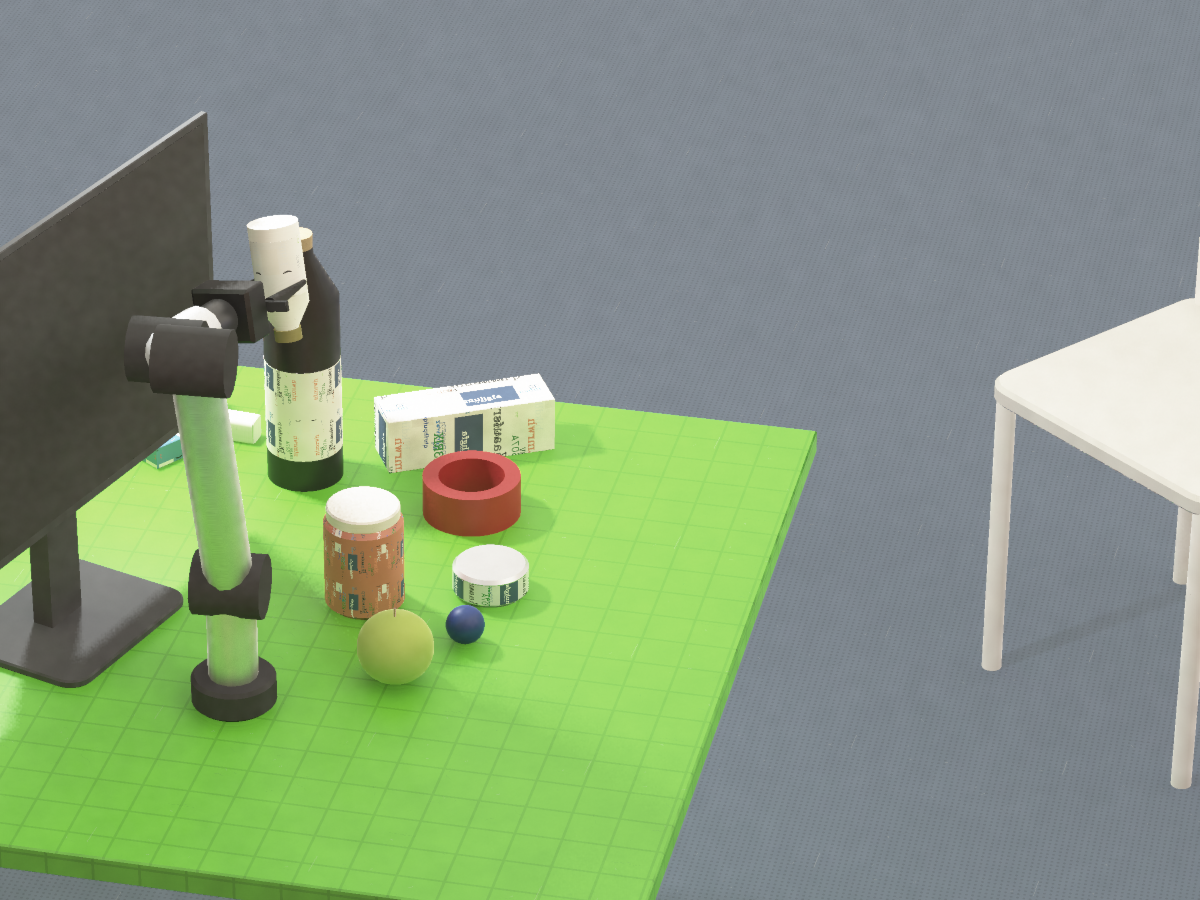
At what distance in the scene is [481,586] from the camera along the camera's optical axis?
203.83 inches

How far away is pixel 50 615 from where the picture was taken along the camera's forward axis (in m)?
5.12

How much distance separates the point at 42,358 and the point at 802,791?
1.78m

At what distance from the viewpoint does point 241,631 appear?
16.262 ft

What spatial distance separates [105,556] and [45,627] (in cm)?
17.4

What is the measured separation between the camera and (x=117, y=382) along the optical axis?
16.741ft

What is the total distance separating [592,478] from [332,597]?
0.42m

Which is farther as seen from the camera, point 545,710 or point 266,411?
point 266,411

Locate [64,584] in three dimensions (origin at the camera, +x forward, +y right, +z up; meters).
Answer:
(5.131, -0.584, -0.147)

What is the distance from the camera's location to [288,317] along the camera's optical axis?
5087mm

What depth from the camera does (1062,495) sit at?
23.298 ft

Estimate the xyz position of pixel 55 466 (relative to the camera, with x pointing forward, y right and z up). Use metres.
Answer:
(5.034, -0.582, -0.018)

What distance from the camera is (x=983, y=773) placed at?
253.80 inches

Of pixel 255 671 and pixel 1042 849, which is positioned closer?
pixel 255 671

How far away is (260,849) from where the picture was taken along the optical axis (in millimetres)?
4787

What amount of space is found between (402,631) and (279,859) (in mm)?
349

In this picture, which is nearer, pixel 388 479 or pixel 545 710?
pixel 545 710

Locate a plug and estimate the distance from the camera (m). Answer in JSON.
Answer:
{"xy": [245, 426], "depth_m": 5.492}
